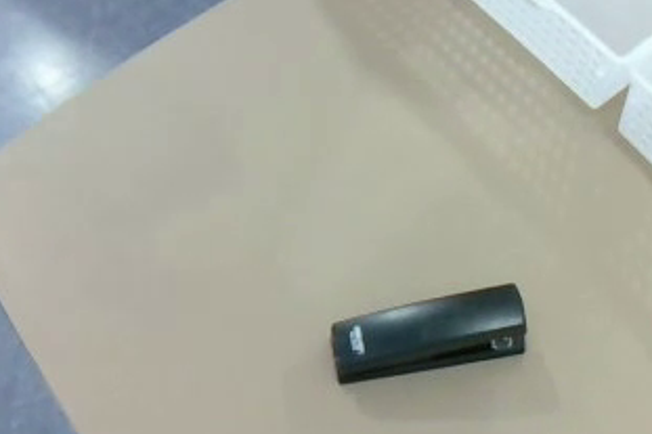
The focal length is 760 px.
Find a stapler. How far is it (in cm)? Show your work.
Location: (428, 334)
Opposite edges: (331, 351), (525, 317)
Apparent span = √((525 - 331)² + (351 - 317)²) = 197 px
Actual span ≈ 11.4 cm
Depth = focal length × actual span / apparent span = 760 × 11.4 / 197 = 44.0 cm
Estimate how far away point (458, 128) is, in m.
0.537
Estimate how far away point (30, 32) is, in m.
1.776
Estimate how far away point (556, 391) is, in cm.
46.4
